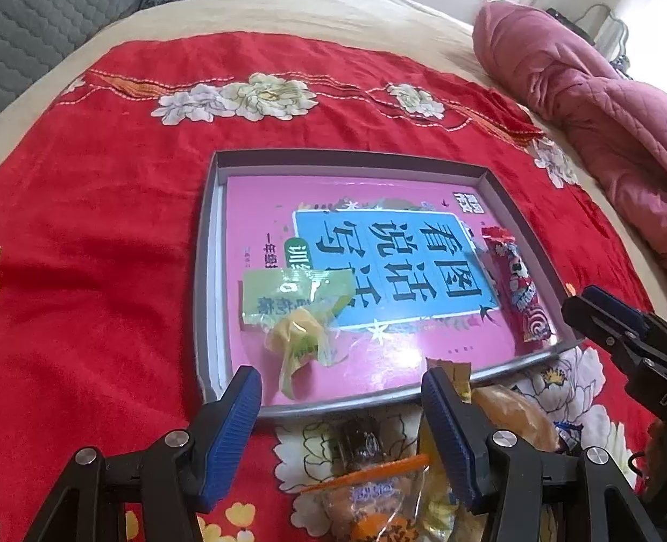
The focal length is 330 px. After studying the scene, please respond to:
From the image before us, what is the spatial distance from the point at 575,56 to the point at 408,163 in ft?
2.16

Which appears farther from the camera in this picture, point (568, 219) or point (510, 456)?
point (568, 219)

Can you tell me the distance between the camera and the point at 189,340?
19.9 cm

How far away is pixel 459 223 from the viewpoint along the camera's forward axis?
32.1 centimetres

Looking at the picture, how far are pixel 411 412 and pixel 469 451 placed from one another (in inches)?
5.52

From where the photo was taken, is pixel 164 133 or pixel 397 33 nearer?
pixel 164 133

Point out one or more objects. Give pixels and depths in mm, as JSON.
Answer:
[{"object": "blue label", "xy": [389, 263], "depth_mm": 269}, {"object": "shiny wrapper", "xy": [518, 289], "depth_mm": 252}]

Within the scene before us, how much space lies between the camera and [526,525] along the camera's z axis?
4.2 centimetres

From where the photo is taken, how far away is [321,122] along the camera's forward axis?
367mm

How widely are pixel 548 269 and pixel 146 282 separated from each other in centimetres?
35.0

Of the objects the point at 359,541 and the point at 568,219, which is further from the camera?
the point at 568,219

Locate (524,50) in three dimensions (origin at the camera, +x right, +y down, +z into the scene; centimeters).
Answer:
(42.5, -51.1, 53.7)

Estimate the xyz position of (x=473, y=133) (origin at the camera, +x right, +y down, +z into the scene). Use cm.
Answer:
(20.8, -21.0, 43.7)

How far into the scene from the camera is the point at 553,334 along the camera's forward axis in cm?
25.5

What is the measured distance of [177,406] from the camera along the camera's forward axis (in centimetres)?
17.3

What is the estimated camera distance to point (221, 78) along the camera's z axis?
0.40 metres

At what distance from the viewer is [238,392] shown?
0.10 m

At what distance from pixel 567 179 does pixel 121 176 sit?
66.7 cm
